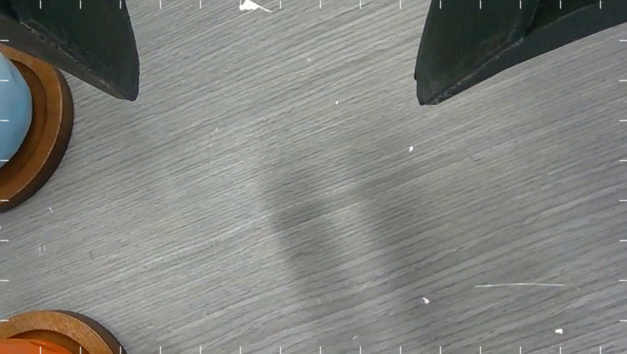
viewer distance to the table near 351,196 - 241 mm.
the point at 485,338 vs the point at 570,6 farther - The point at 485,338.
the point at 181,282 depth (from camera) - 243 mm.
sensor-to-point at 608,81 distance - 237 mm.
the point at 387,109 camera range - 248 mm.
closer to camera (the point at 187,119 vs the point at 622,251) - The point at 622,251.
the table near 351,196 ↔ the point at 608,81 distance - 135 mm.
